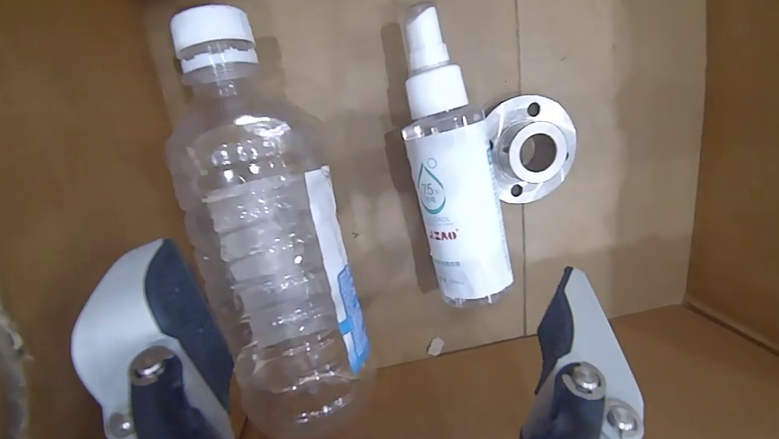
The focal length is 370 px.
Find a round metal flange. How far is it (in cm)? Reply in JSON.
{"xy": [532, 136], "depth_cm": 18.6}
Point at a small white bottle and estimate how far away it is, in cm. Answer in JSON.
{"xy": [446, 138], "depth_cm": 16.4}
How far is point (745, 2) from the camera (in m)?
0.166
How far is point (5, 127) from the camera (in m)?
0.088
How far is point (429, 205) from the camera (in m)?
0.179
